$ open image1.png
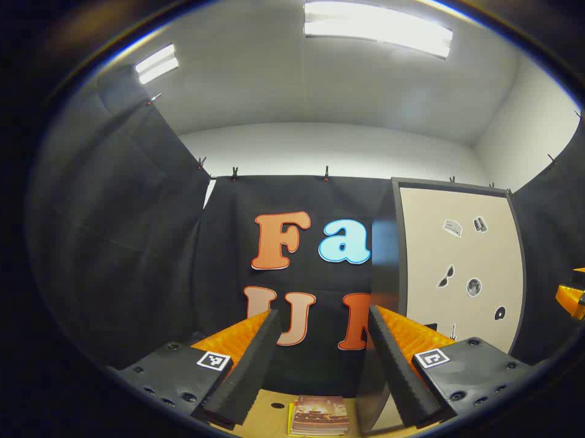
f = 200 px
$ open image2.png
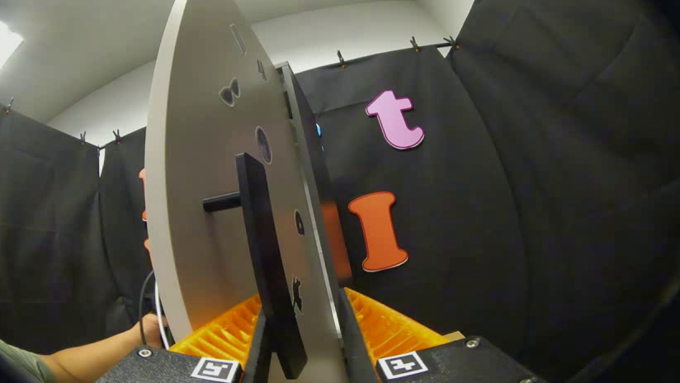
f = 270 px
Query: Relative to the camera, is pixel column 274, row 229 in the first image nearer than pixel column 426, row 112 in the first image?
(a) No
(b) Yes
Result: b
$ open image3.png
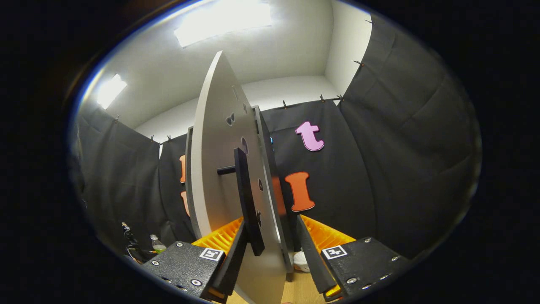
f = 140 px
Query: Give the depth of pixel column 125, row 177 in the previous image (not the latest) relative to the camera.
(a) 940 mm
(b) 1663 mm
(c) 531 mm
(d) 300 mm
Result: a
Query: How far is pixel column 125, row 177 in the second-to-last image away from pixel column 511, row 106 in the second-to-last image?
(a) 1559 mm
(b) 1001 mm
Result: a
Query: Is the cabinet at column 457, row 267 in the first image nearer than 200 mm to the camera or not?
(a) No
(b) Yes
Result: a
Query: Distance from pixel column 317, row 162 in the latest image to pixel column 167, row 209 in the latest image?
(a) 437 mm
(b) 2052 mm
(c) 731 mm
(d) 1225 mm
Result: d
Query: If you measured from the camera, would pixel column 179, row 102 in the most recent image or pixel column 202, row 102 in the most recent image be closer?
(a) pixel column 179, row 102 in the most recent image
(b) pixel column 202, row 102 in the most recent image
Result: b
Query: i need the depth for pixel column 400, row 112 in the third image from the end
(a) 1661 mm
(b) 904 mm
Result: a
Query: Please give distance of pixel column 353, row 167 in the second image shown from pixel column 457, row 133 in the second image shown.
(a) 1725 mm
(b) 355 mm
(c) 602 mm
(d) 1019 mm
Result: b
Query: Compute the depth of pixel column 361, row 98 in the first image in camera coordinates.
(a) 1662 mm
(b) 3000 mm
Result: a
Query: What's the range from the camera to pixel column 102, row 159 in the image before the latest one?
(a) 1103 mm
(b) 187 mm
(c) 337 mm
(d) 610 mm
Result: a
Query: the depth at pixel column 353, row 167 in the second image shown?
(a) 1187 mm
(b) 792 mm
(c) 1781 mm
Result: b
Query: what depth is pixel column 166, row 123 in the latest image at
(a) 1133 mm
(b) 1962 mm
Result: b
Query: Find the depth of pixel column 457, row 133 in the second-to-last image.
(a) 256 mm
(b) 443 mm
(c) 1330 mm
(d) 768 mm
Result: d
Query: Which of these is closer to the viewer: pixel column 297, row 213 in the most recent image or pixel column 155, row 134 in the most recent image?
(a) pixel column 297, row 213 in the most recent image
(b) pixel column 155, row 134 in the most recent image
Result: a
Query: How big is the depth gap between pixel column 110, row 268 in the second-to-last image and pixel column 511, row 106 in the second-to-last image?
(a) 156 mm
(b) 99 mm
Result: a
